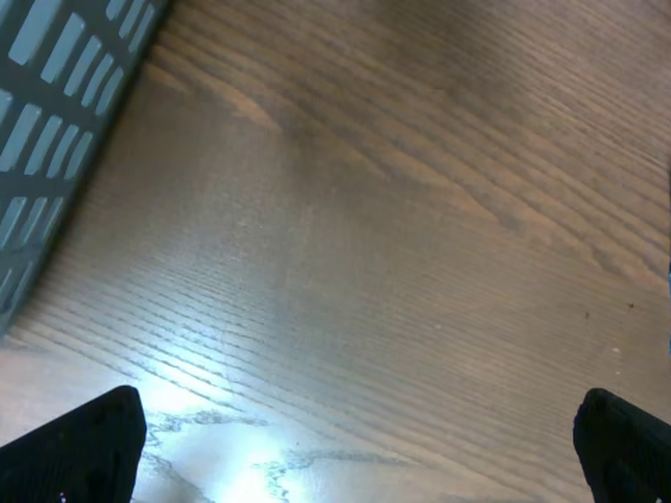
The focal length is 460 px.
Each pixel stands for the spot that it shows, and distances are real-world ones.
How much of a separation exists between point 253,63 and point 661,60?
302 millimetres

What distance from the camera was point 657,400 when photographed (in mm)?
346

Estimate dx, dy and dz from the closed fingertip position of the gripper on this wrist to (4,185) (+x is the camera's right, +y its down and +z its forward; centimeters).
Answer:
(-13.6, -6.1, 9.2)

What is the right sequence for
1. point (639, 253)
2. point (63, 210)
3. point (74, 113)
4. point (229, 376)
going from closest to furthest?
point (74, 113), point (63, 210), point (229, 376), point (639, 253)

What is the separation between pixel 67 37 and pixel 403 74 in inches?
7.66

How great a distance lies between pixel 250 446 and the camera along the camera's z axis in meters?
0.301

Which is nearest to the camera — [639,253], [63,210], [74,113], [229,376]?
[74,113]

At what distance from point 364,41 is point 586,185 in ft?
0.627

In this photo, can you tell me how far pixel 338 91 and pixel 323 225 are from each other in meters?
0.088

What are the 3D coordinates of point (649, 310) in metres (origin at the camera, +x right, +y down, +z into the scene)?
(0.245, 0.046, 0.340)

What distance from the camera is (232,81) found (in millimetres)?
287

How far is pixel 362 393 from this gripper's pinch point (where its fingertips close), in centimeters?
22.5

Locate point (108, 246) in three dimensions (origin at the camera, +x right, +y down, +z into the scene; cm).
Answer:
(-13.8, -0.3, 28.2)

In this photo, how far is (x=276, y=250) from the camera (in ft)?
0.974

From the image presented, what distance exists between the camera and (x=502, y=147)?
31.5 cm

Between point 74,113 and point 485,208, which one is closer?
point 74,113

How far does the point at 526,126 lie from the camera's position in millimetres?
317

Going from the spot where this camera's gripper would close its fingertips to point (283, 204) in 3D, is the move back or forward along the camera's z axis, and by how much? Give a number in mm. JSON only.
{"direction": "forward", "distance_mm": 201}

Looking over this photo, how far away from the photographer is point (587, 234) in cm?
32.9

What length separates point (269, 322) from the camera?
0.299 m

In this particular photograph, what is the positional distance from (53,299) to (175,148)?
0.117m

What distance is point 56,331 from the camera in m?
0.281

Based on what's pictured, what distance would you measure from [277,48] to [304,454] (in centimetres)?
26.8

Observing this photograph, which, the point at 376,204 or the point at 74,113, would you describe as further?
the point at 376,204

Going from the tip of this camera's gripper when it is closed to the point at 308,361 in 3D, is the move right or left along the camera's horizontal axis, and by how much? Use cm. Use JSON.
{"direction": "left", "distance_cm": 2.1}

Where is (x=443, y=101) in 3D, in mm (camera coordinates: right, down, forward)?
(74, -103, 307)
